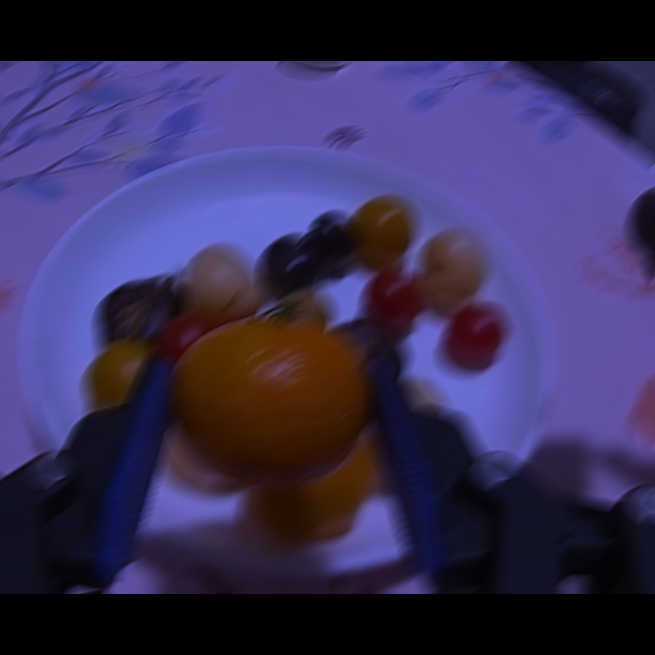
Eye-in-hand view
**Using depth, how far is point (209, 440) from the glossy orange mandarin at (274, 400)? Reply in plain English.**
That's roughly 0.017 m.

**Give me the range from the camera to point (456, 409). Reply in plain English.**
That's 0.257 m.

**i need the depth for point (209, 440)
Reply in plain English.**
Estimated at 0.109 m.

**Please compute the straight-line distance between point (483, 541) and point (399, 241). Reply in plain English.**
Roughly 0.238 m.

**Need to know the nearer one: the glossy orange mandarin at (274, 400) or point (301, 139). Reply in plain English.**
The glossy orange mandarin at (274, 400) is closer.

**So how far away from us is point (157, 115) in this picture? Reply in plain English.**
Point (157, 115) sits about 0.421 m away.

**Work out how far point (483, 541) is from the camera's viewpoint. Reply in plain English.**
Maybe 0.074 m.

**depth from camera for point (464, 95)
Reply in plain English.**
It's 0.491 m away.

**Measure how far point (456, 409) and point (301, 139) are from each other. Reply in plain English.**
About 0.262 m apart.

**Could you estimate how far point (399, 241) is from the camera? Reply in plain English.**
Its depth is about 0.297 m.

